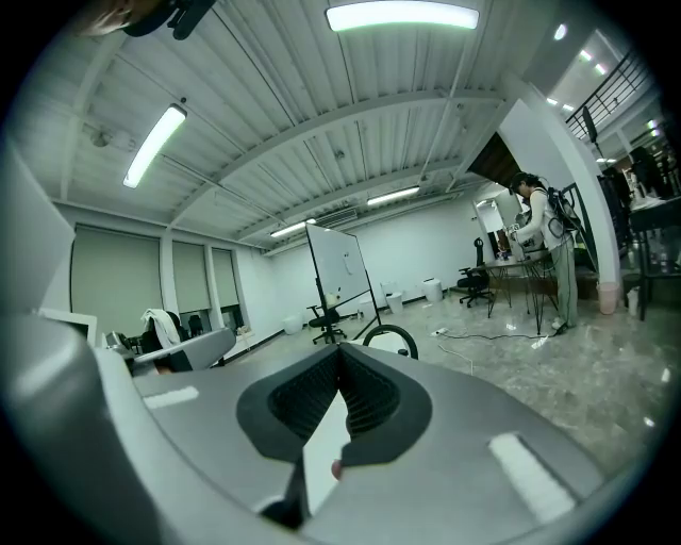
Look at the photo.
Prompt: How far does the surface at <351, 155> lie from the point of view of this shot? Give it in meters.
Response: approx. 2.275 m

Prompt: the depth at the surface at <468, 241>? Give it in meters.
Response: approx. 3.833 m

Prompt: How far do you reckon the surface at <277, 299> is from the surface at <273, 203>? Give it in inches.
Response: approx. 119.6 in

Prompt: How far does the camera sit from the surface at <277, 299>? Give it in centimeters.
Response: approx. 488.7 cm

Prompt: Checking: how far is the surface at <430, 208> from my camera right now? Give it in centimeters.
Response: approx. 411.7 cm

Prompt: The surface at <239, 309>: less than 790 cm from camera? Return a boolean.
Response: true

